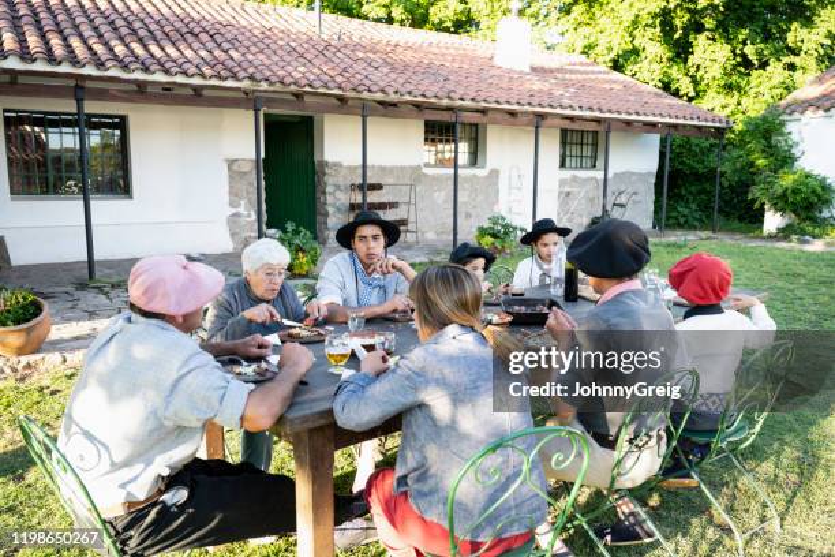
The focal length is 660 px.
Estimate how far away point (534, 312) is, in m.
3.54
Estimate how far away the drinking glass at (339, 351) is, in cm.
249.6
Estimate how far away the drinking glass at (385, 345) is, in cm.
284.4
